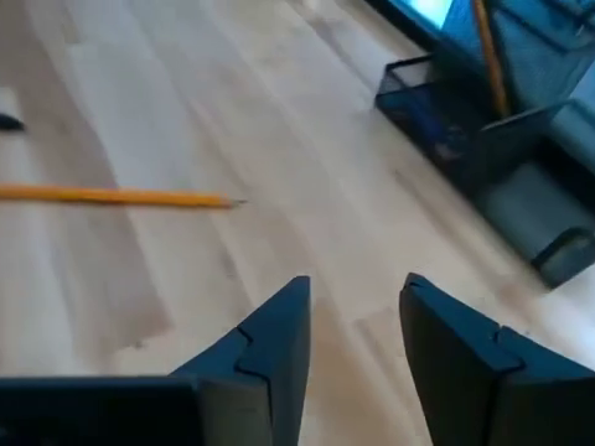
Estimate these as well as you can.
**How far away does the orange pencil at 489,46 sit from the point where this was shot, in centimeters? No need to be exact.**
About 29cm.

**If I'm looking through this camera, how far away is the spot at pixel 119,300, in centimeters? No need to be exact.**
About 22cm.

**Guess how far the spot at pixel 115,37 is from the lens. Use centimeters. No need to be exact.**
About 37cm.

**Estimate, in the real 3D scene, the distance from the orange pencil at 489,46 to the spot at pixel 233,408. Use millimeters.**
About 328mm.

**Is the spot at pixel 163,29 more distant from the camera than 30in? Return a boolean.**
False

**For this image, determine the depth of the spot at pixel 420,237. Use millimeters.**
About 265mm.

